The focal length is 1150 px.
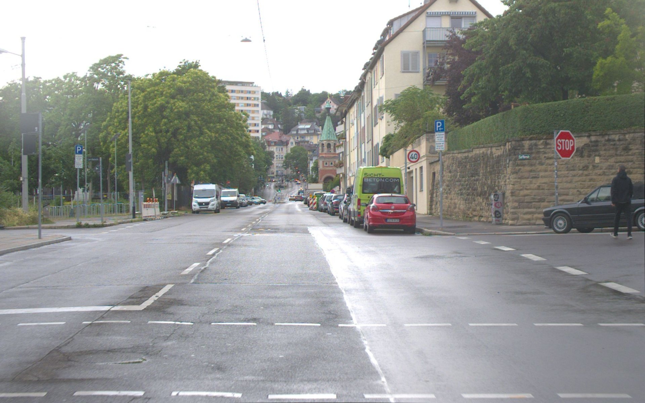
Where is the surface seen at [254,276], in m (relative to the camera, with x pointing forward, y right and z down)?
(19.47, -1.12, 1.33)

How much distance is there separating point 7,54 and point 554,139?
3246 cm

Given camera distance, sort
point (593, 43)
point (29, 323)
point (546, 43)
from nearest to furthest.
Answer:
point (29, 323)
point (546, 43)
point (593, 43)

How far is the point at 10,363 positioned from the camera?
1007 cm

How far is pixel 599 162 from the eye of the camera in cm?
3772

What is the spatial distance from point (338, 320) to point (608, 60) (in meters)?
28.3

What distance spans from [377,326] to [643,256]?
36.8 ft

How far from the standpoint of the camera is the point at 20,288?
17.8 meters

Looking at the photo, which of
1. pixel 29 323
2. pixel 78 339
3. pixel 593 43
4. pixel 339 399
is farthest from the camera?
pixel 593 43

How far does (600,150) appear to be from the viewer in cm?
3769

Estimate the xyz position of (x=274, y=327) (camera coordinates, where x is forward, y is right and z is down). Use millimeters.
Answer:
(12548, -501, 1407)

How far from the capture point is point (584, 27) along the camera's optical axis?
41445mm

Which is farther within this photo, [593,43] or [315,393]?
[593,43]

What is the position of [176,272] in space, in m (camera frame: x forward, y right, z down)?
(20.46, -2.56, 1.33)

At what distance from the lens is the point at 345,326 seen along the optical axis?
1280 cm

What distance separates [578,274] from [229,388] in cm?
1179

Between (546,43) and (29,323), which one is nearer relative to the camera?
(29,323)

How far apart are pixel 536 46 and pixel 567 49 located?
114 centimetres

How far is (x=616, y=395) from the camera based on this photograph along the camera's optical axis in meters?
8.71

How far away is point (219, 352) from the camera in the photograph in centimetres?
1070

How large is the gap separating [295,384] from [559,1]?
35.3 metres

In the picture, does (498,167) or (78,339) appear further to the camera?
(498,167)

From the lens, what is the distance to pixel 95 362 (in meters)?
10.1
